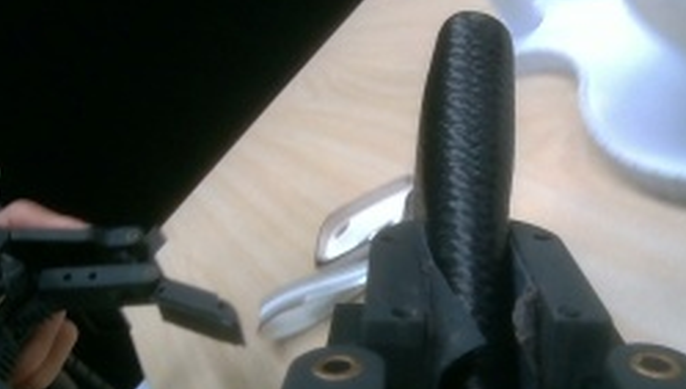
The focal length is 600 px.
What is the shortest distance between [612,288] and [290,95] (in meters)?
0.364

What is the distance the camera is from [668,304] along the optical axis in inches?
7.59

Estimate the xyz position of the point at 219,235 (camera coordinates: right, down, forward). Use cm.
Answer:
(-8.9, 3.1, 45.0)

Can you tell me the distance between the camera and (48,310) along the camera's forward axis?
0.856 feet

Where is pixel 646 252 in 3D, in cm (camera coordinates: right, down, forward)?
(11.2, 2.1, 21.0)

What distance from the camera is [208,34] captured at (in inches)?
34.67

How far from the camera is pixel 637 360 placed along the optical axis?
71mm

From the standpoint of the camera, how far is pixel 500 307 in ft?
0.305

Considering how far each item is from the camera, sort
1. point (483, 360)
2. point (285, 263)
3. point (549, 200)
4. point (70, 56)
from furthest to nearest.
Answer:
point (70, 56), point (285, 263), point (549, 200), point (483, 360)

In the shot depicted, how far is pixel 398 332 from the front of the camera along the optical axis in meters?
0.079

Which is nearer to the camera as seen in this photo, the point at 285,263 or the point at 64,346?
the point at 64,346

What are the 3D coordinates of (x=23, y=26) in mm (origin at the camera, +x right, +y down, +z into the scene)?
(-390, -206, 791)

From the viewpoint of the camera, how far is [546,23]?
31.9cm

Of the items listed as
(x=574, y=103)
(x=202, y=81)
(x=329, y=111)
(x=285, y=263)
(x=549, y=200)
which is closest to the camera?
(x=549, y=200)

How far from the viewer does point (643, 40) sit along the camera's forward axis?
0.260m

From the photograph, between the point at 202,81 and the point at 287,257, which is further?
the point at 202,81

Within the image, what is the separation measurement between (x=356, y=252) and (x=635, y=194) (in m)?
0.140

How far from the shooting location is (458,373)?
8.8cm

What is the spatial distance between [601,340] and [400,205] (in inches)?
9.13

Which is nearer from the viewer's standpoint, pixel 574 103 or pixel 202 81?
pixel 574 103

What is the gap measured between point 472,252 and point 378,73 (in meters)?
0.352

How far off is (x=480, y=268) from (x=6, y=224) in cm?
24.4

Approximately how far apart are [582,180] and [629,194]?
2.4 cm
